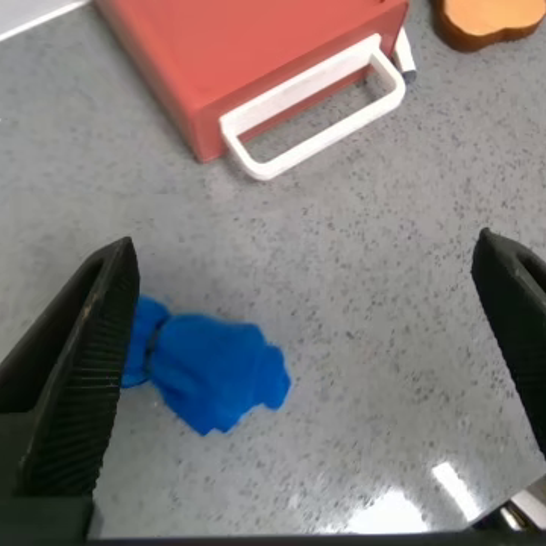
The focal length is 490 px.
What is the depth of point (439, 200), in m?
0.412
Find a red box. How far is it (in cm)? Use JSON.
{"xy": [217, 50], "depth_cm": 36.7}
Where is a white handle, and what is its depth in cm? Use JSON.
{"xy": [364, 53], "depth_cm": 39.8}
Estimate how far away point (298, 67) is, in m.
0.368
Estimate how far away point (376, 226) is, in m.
0.405
